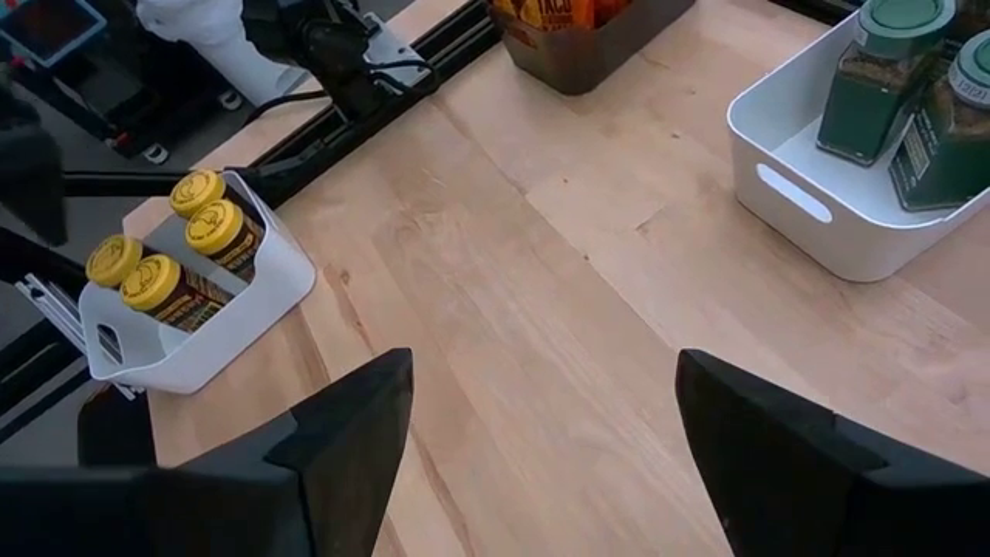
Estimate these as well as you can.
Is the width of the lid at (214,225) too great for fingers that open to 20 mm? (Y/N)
Y
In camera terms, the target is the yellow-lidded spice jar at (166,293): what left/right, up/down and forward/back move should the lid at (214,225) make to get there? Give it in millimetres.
left: 30, down: 58 and back: 17
